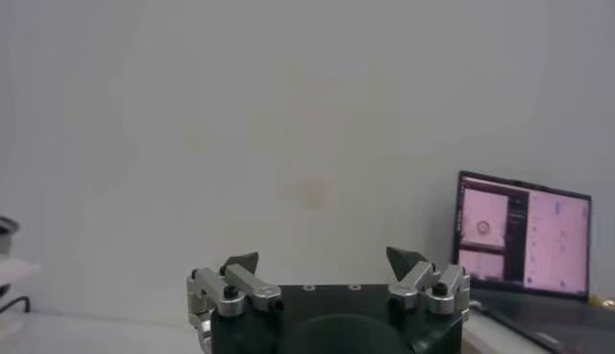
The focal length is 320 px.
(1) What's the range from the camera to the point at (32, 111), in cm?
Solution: around 62.8 cm
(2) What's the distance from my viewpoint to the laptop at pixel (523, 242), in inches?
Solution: around 26.9 in
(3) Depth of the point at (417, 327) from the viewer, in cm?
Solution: around 14.1 cm
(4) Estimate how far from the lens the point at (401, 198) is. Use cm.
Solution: around 73.6 cm
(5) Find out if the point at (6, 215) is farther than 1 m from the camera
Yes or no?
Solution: no
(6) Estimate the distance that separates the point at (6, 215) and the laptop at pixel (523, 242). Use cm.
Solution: around 106.1 cm
